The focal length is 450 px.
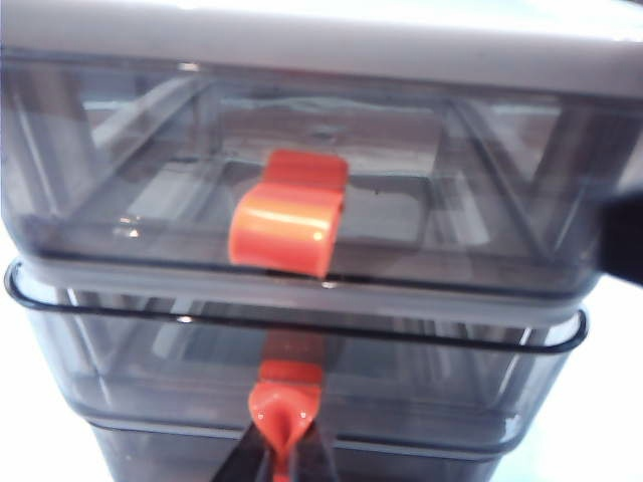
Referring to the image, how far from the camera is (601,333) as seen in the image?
0.824 feet

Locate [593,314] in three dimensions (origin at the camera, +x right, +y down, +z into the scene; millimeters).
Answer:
(151, 42, 263)

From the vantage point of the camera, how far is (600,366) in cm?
23.1

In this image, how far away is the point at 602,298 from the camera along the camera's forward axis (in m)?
0.277

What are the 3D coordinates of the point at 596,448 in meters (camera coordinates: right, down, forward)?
(0.111, 0.086, 0.191)

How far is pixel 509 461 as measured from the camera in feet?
0.603

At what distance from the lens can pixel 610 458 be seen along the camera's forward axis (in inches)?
7.38

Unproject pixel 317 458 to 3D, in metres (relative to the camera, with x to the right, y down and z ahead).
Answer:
(-0.002, 0.038, 0.080)

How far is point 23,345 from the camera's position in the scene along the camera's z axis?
0.702 ft

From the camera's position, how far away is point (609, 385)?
0.221 metres

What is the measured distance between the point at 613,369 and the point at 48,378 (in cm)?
26.7

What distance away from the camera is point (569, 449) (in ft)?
0.624

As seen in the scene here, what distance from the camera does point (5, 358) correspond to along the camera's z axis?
0.680 ft
